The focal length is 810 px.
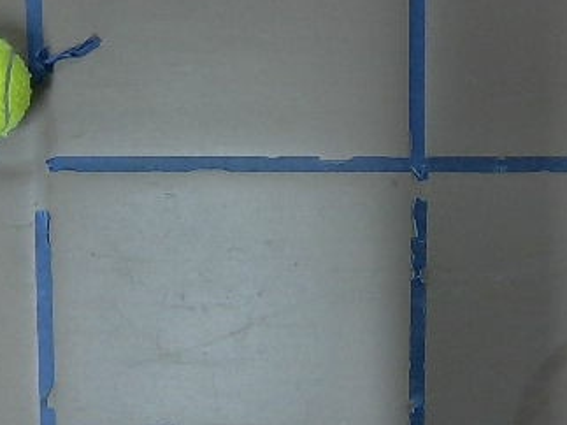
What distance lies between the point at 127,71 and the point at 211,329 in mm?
174

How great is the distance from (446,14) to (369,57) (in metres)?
0.06

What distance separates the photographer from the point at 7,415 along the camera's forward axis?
1.848 feet

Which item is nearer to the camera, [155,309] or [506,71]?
[506,71]

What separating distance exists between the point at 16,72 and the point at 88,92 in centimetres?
4.8

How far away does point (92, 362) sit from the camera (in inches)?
21.75

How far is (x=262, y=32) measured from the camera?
50.6 centimetres

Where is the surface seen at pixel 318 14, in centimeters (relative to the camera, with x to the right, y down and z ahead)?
(2.2, -12.4, 50.1)

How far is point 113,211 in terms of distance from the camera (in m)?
0.53

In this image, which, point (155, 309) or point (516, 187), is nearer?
point (516, 187)

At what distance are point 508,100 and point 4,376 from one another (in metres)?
0.37

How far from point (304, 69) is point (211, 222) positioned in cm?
11.5

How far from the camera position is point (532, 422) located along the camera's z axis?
535 millimetres

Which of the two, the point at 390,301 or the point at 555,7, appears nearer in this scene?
the point at 555,7

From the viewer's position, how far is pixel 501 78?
0.50 meters

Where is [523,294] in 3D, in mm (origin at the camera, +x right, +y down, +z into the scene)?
(156, 53, 521)

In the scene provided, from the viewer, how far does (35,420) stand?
1.845 ft

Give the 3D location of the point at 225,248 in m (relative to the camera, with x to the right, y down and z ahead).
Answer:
(-0.037, 0.023, 0.532)

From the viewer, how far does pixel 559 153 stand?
50.4 centimetres

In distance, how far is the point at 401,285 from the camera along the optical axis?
0.53 meters

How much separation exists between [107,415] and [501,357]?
260mm
